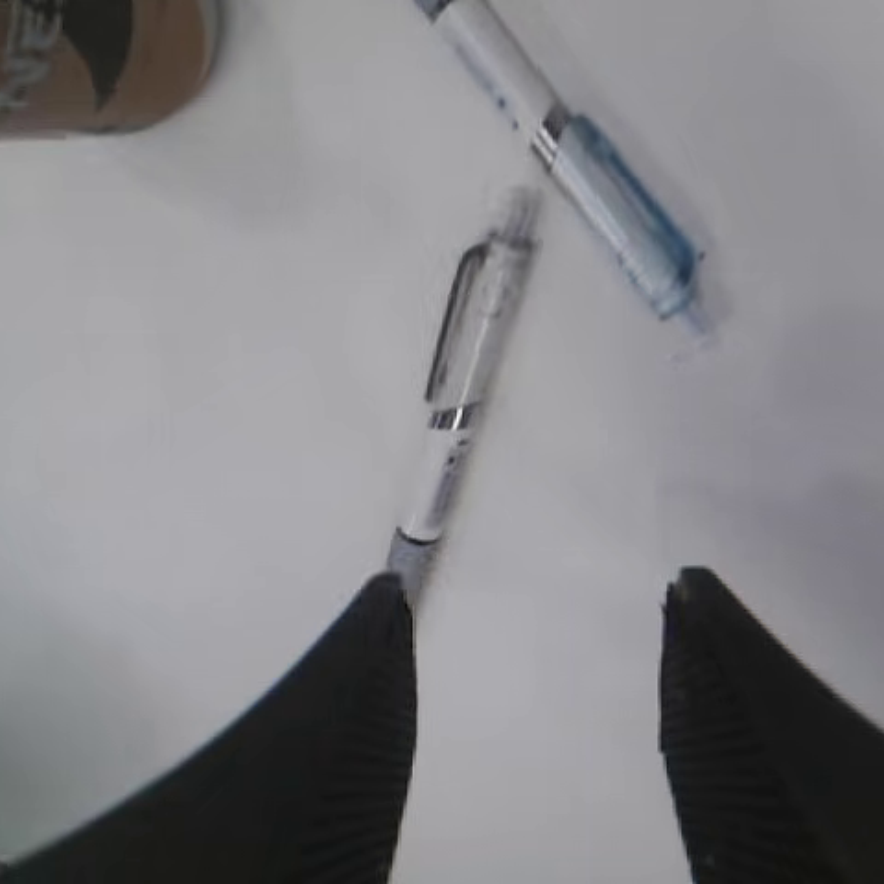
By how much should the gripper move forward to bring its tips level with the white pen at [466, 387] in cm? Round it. About 11 centimeters
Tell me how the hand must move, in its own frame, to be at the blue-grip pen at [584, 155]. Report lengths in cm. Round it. Right 1 centimeter, up 4 centimeters, forward 11 centimeters
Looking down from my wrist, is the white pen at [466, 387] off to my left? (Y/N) Y
